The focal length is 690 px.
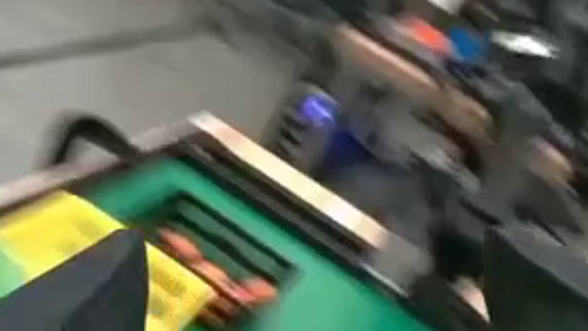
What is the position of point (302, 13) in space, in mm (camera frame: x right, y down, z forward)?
(51, -1053, 4750)

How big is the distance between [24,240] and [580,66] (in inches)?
19.43

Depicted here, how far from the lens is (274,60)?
4.765 meters

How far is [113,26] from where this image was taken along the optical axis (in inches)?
147.96

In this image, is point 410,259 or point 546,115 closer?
point 546,115

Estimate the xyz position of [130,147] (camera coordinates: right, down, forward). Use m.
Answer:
(-0.196, -0.022, 0.812)

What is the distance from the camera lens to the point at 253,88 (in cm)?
403.6

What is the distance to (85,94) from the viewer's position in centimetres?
280.3

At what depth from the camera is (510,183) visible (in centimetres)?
81.0

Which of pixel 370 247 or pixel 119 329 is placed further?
pixel 370 247

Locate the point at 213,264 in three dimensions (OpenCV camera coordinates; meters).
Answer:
(-0.085, 0.101, 0.711)

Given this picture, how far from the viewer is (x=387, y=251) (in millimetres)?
936

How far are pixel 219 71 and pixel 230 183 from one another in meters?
3.161

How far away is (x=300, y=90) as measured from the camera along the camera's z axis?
10.750ft

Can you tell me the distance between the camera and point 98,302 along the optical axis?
0.265 ft

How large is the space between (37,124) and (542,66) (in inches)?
83.39

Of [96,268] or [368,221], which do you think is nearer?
[96,268]

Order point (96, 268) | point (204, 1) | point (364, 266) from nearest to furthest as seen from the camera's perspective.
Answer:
point (96, 268) → point (364, 266) → point (204, 1)

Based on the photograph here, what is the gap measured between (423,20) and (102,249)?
2670mm

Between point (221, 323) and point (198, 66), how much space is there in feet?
10.925

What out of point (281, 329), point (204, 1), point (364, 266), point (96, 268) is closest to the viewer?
point (96, 268)

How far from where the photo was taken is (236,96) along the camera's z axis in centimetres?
372.8

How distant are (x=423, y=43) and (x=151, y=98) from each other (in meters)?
1.301
